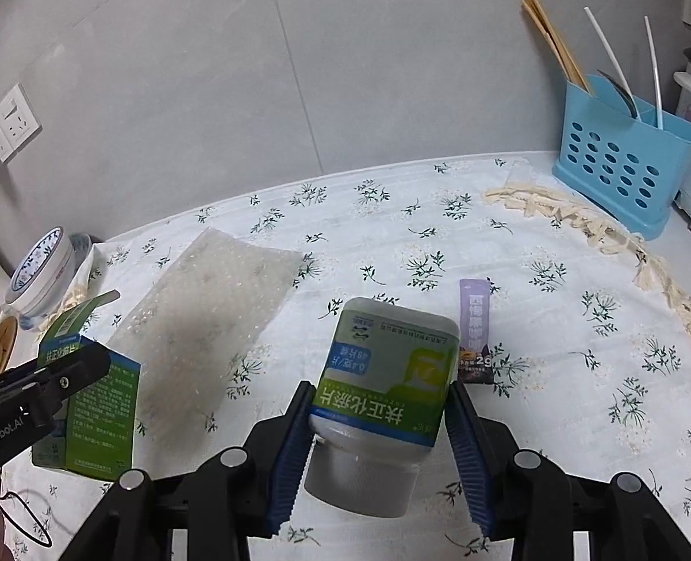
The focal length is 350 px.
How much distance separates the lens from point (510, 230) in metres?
0.328

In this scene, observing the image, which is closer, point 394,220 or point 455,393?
point 455,393

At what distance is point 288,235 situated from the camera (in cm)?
39.0

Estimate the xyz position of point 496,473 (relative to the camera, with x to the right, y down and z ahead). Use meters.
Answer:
(0.033, 0.042, 0.064)

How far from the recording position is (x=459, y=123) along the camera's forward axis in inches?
15.43

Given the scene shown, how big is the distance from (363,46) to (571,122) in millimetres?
243

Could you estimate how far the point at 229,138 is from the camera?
1.327ft

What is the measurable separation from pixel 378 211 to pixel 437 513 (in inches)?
11.82

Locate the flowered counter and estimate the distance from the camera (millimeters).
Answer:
(577,333), 243 millimeters

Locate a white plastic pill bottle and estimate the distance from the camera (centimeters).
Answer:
(382, 396), 10.0 centimeters

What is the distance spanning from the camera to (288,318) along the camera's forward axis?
0.317m

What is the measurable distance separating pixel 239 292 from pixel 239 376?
0.095 metres

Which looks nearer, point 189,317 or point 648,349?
point 648,349

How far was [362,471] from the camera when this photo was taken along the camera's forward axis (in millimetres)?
93

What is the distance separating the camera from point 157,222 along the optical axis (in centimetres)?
48.8

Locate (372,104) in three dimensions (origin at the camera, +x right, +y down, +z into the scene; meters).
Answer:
(0.027, -0.207, 0.379)

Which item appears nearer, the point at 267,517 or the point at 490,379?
the point at 267,517

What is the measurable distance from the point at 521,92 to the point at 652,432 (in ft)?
1.284

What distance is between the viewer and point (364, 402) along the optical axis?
3.91 inches
